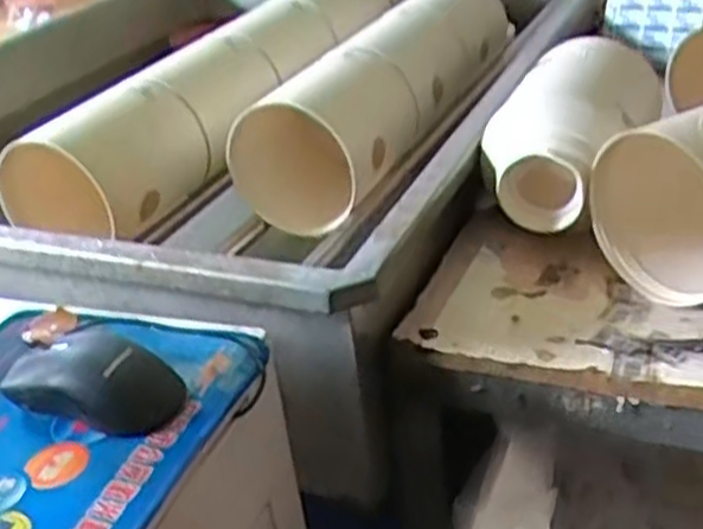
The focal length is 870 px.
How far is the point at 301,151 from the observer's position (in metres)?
0.817

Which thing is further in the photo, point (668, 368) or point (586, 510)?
point (586, 510)

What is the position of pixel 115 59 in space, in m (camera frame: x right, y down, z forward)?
(-0.459, -0.398, 1.685)

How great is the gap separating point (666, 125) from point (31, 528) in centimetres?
49.9

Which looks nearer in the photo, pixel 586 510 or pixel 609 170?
pixel 609 170

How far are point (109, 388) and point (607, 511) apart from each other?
56.1 cm

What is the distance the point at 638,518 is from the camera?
0.859 meters

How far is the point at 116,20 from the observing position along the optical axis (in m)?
1.646

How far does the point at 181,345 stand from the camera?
1.853 ft

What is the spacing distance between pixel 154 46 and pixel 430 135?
94.3cm

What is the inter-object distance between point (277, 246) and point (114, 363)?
15.20 inches

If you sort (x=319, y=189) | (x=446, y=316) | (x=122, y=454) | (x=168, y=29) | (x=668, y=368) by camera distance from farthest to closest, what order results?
1. (x=168, y=29)
2. (x=319, y=189)
3. (x=446, y=316)
4. (x=668, y=368)
5. (x=122, y=454)

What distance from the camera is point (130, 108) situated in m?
0.850

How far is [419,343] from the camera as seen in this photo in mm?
664

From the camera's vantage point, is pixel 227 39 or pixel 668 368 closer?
pixel 668 368

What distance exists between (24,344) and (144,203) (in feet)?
0.870

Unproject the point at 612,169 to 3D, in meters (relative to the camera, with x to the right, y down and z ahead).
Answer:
(0.215, -0.079, 0.713)

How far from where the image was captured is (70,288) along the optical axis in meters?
0.743

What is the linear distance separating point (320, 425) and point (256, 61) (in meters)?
0.510

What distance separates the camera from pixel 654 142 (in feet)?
2.081

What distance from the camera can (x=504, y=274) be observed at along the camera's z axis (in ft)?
2.359

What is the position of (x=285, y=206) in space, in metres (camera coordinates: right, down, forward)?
(-0.067, -0.058, 0.870)

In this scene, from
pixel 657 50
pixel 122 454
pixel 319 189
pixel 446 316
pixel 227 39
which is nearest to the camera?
pixel 122 454
